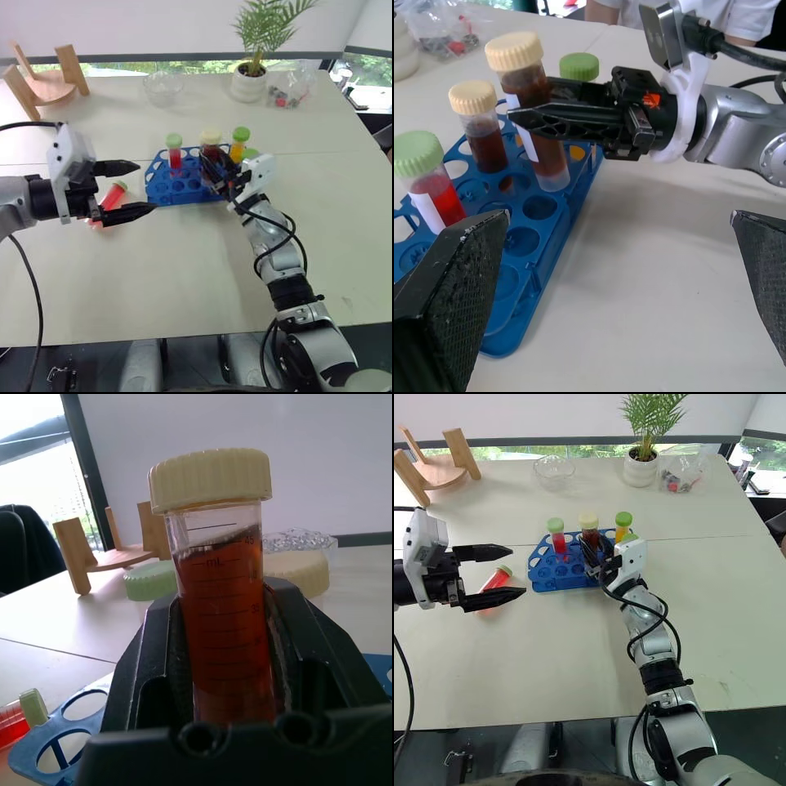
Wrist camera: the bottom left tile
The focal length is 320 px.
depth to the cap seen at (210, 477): 7.3 centimeters
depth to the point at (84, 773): 5.4 centimeters
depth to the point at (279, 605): 7.8 centimeters
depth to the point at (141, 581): 14.9 centimeters
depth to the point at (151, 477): 7.9 centimeters
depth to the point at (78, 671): 30.7 centimeters
